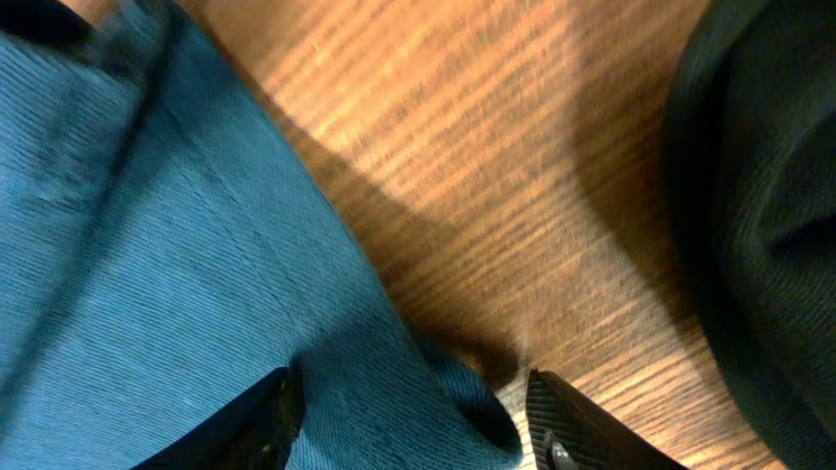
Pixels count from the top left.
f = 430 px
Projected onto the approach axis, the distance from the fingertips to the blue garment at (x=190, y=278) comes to 1.3 centimetres.
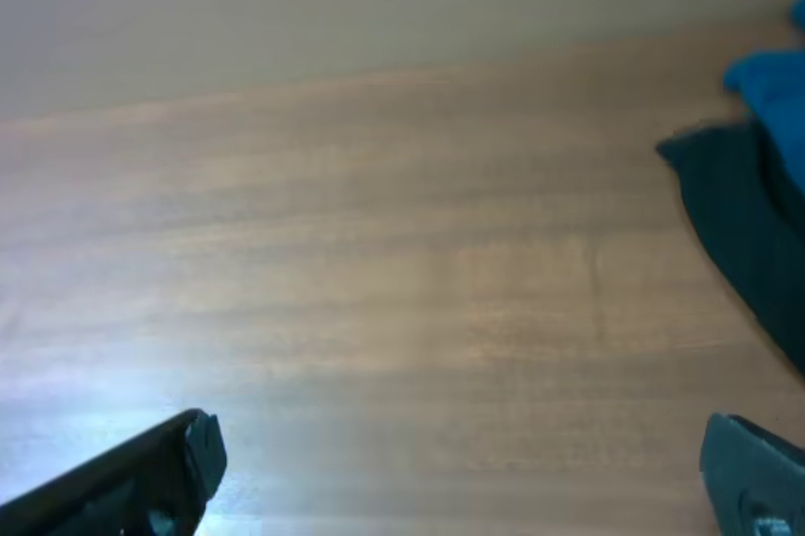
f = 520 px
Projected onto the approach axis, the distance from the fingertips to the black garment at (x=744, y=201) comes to 26.7 centimetres.
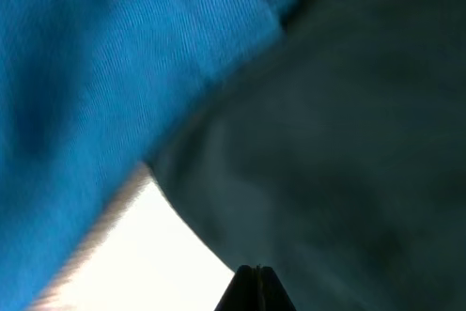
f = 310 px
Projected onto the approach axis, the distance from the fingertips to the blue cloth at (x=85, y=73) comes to 5.6 centimetres.
